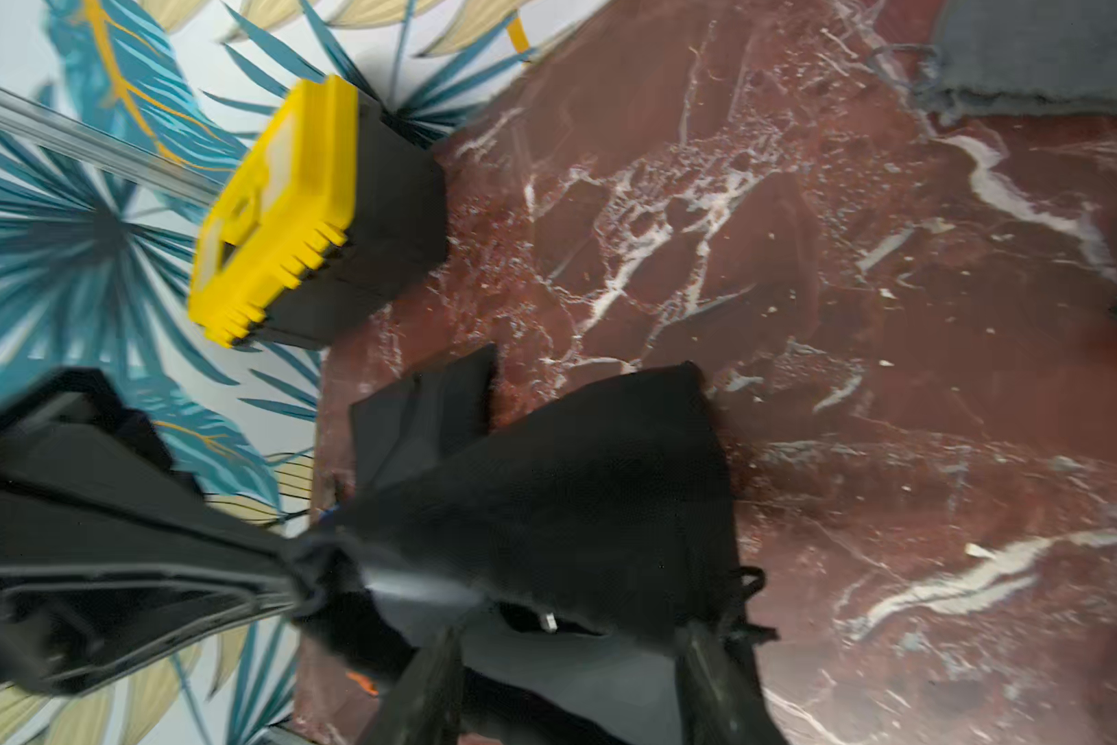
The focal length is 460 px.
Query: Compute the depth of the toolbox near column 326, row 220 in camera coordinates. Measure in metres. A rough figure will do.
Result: 0.46 metres
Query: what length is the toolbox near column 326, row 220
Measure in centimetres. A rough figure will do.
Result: 33 centimetres
